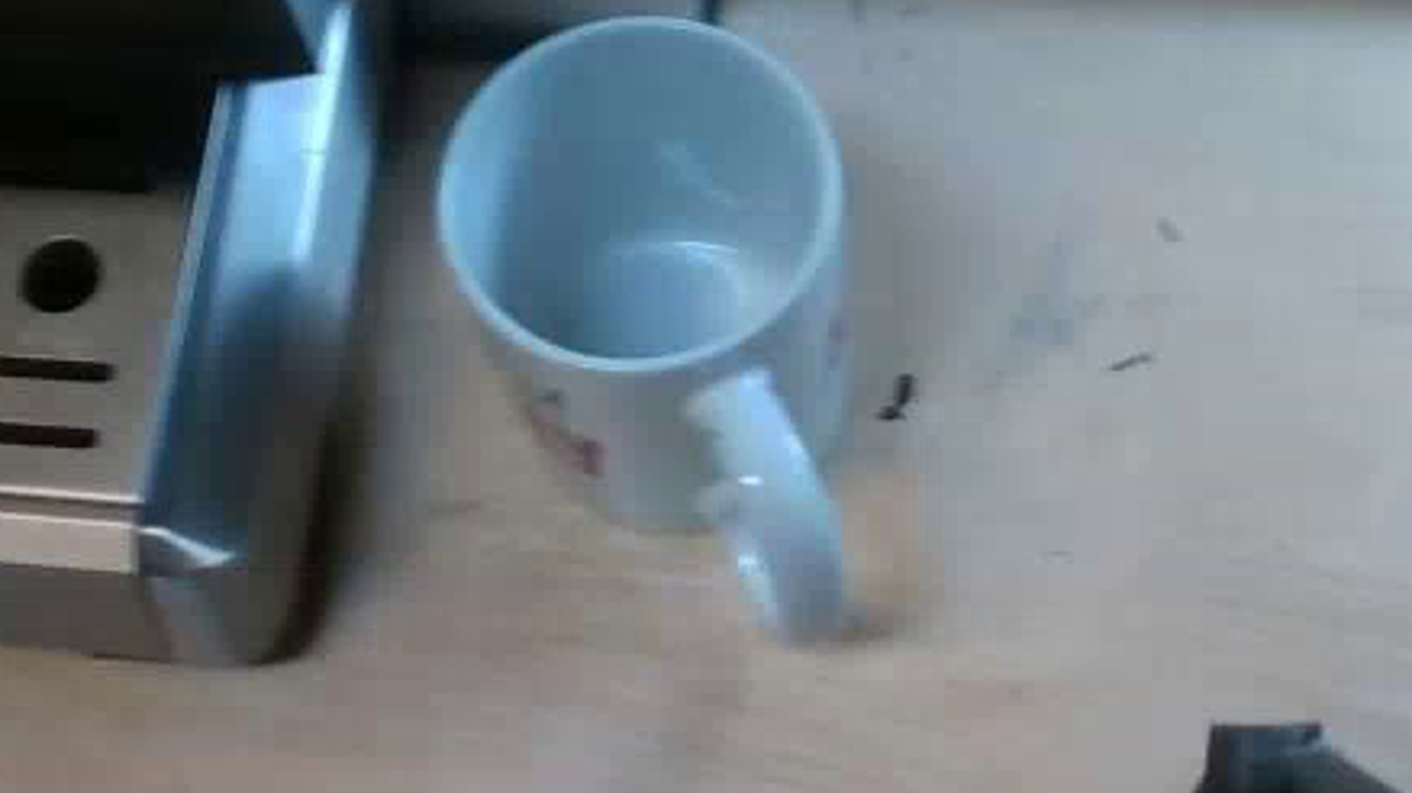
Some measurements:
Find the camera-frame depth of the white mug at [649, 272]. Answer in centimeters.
About 47.9 cm
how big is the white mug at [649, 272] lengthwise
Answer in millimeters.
About 116 mm
